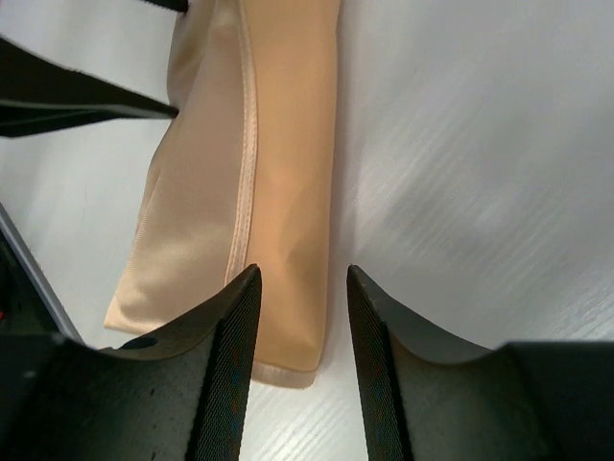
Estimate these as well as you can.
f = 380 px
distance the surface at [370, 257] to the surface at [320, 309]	3.3 centimetres
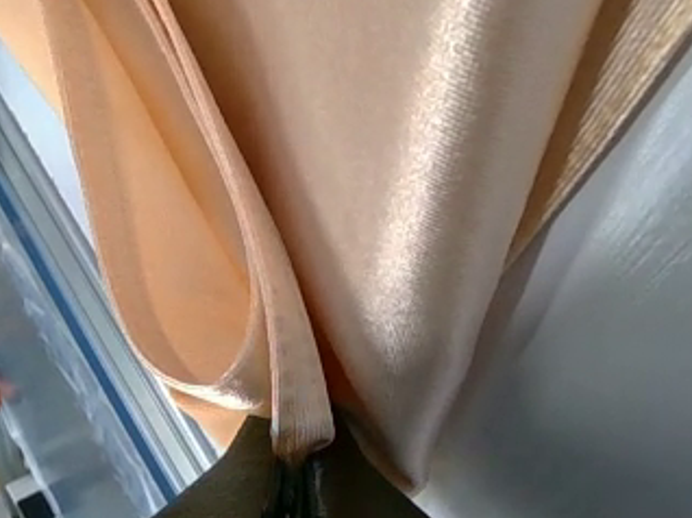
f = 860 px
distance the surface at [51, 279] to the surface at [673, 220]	30.0 centimetres
